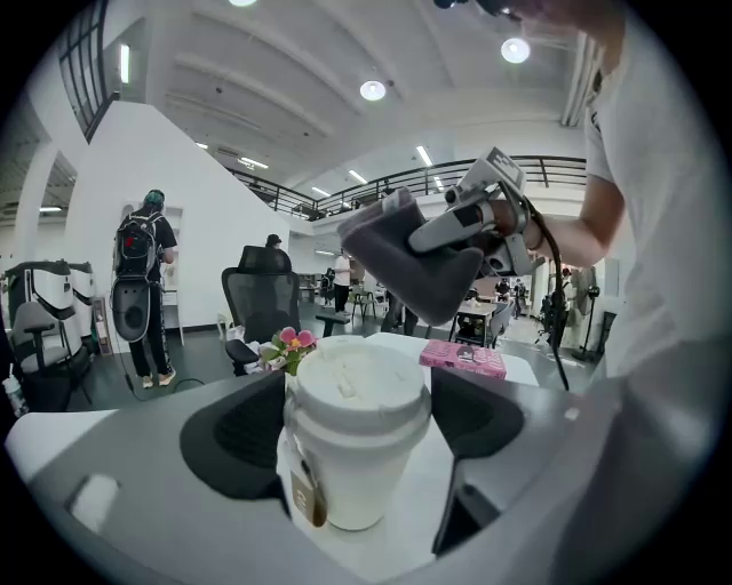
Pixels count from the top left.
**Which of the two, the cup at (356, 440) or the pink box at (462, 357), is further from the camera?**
pink box

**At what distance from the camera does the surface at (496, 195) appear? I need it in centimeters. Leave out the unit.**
14.7

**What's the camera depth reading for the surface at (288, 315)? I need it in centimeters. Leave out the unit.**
110.3

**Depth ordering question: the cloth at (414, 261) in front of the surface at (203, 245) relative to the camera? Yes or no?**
yes

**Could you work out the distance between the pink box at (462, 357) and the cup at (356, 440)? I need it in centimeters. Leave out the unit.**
50.0

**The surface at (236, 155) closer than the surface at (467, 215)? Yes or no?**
no

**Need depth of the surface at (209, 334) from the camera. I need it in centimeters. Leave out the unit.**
217.5

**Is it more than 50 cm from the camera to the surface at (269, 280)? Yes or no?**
yes

